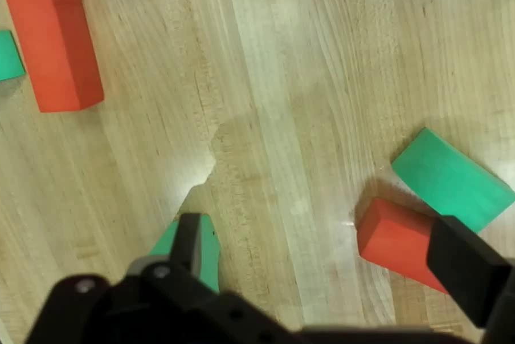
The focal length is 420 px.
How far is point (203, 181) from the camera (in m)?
0.36
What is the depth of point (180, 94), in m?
0.34
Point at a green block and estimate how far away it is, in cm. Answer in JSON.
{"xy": [462, 191], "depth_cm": 27.6}
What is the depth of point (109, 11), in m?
0.32
